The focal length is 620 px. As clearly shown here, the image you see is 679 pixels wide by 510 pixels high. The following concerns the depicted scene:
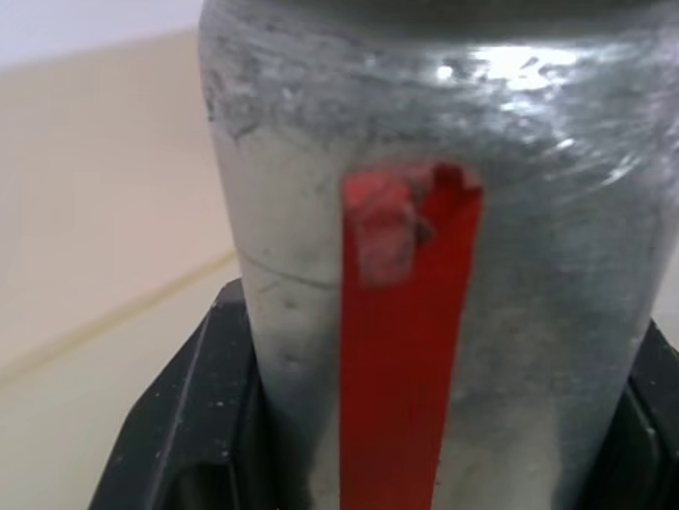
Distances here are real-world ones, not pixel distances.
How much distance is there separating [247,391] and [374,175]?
2.6 centimetres

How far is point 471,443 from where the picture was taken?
61 mm

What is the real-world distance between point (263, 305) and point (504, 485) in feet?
0.103

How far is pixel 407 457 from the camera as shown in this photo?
61 mm

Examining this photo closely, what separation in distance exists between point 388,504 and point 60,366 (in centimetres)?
18.6

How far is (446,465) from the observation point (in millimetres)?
62

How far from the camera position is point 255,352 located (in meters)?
0.067

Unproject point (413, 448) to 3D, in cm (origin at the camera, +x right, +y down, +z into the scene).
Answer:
(0.7, 1.9, 6.1)

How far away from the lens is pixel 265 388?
0.067 metres

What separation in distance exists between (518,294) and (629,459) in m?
0.024

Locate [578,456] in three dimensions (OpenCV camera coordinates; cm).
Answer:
(2.5, 2.1, 6.5)

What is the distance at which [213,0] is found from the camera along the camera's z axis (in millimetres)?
60

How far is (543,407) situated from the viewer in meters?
0.059

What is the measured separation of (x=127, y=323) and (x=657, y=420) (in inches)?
8.39

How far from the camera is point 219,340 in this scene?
7.1cm

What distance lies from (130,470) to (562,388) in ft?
0.138

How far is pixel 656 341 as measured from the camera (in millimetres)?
71

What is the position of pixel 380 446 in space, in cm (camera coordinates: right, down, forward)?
(0.4, 1.9, 6.1)
